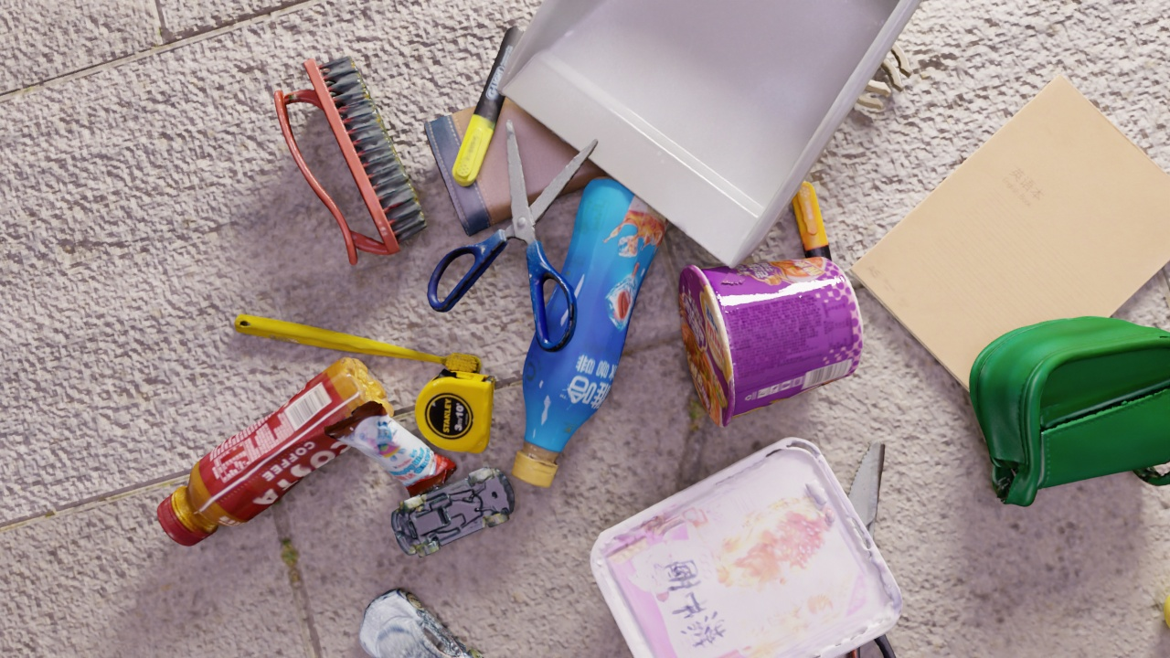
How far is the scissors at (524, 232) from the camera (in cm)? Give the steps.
Edges: (509, 121), (440, 312)
Actual span across the view ≈ 14.0 cm
Apparent span = sqrt((509 - 440)^2 + (312 - 121)^2) = 203 px
Focal length ≈ 840 px
Depth = focal length * actual span / apparent span = 840 * 14.0 / 203 = 57.9 cm
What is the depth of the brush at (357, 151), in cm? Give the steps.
Edges: (306, 59), (396, 252)
Actual span across the view ≈ 15.6 cm
Apparent span = sqrt((396 - 306)^2 + (252 - 59)^2) = 213 px
Depth = focal length * actual span / apparent span = 840 * 15.6 / 213 = 61.5 cm
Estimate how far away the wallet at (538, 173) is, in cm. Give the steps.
Edges: (462, 229), (600, 169)
Actual span across the view ≈ 11.1 cm
Apparent span = sqrt((600 - 462)^2 + (229 - 169)^2) = 150 px
Depth = focal length * actual span / apparent span = 840 * 11.1 / 150 = 62.2 cm
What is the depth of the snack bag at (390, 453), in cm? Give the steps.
Edges: (349, 416), (443, 484)
Actual span across the view ≈ 8.2 cm
Apparent span = sqrt((443 - 349)^2 + (484 - 416)^2) = 116 px
Depth = focal length * actual span / apparent span = 840 * 8.2 / 116 = 59.4 cm
